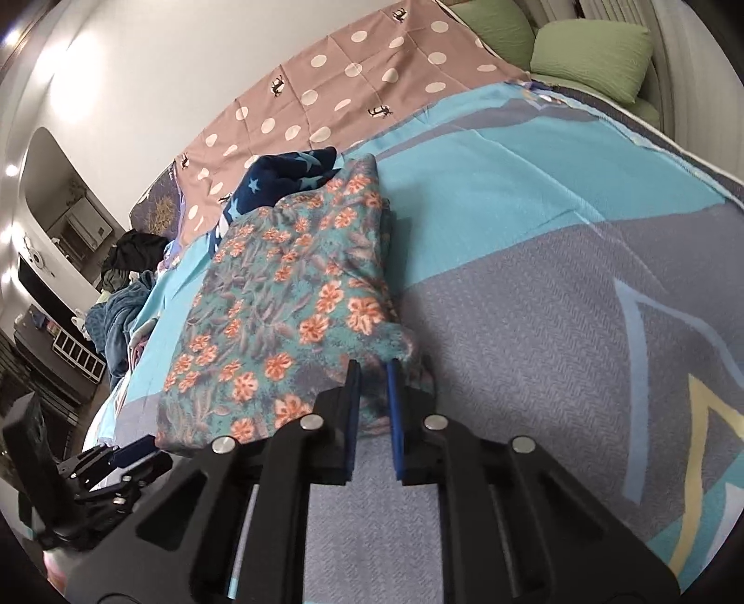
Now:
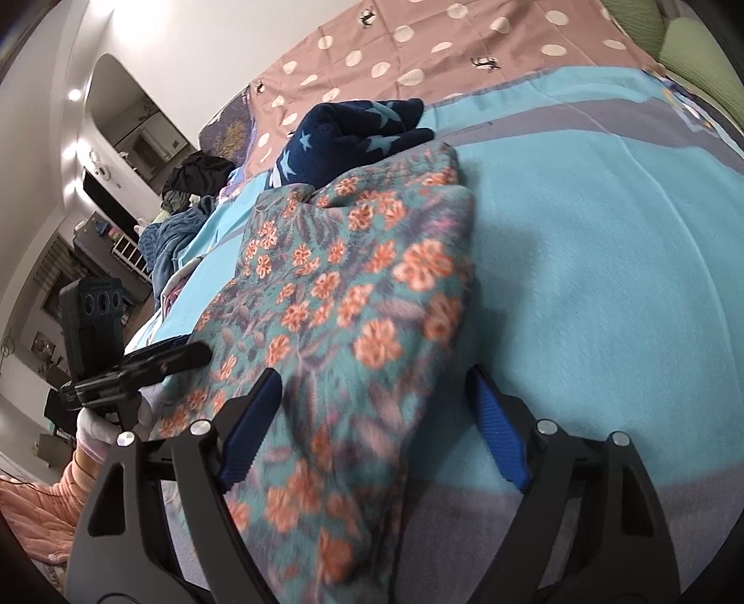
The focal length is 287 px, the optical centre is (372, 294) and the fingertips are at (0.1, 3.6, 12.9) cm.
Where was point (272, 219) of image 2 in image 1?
[246, 225]
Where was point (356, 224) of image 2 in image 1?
[313, 205]
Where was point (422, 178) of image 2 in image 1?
[348, 184]
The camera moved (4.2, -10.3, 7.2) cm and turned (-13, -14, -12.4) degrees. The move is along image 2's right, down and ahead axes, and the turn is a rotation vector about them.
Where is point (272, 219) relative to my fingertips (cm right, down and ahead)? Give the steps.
Match in image 1: (246, 225)
Lens distortion: too large to triangulate
Depth ~ 23.6 cm
Right of the camera ~ -8.9 cm
Down from the camera ~ -6.6 cm
From the fingertips = (right, down, depth) - fingertips = (-8.9, -6.6, 23.6) - (0.1, 3.6, 12.9) = (-9.0, -10.2, 10.7) cm
Would closing now pinch that exact spot? no
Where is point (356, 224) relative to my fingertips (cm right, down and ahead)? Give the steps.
Match in image 1: (313, 205)
Lens distortion: small
Corrected for the turn = (313, 205) rotated by (13, 14, 12.4) degrees = (411, 125)
Shift in y = 125 - 224 = -99 px
Pixels from centre = 125 - 294 = -169 px
Depth = (focal length * move down - pixels from centre * move ahead) / shift = (287 * (-10.3) - (-169) * 7.2) / (-99) = (-2956.1 - (-1216.8)) / (-99) = -1739.3 / (-99) = 17.6 cm
Right of the camera = (x - centre x) * depth / focal length = (356 - 372) * 17.6 / 287 = -1.0 cm
Down from the camera = (y - centre y) * depth / focal length = (224 - 294) * 17.6 / 287 = -4.3 cm
From the fingertips = (right, down, depth) - fingertips = (-1.0, -4.3, 17.6) - (0.1, 3.6, 12.9) = (-1.1, -7.9, 4.7) cm
Would closing now pinch that exact spot? no
